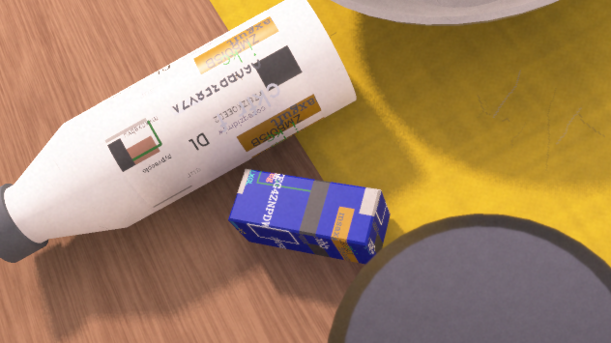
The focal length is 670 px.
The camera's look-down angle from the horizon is 60 deg.
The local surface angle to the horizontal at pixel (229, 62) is 6 deg.
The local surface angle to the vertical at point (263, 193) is 90 deg.
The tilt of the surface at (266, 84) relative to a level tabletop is 41 deg.
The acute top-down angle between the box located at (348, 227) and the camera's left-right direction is 16 deg.
